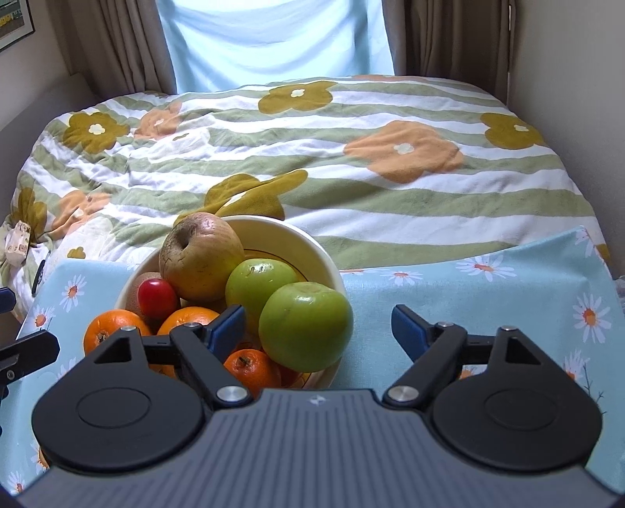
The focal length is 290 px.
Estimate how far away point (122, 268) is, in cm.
28.3
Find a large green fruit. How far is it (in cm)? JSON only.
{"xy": [307, 320], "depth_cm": 14.1}
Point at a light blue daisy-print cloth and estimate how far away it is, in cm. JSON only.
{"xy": [552, 288], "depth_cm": 20.0}
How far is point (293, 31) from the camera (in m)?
1.105
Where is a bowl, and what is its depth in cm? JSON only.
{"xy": [265, 237], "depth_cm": 24.9}
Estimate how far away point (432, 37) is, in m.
0.935
